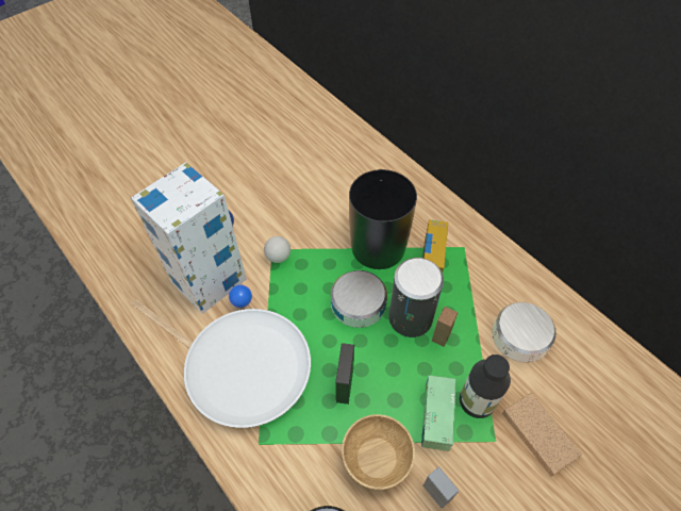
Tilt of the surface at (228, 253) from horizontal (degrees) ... 90°
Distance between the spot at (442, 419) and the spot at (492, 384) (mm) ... 89 millimetres
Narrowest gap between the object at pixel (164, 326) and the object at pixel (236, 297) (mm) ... 79 millimetres
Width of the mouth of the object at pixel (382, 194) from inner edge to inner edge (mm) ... 96 millimetres
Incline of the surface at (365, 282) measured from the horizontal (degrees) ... 0°
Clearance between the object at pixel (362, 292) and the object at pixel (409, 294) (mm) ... 7 millimetres
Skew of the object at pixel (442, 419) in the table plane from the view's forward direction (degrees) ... 9°
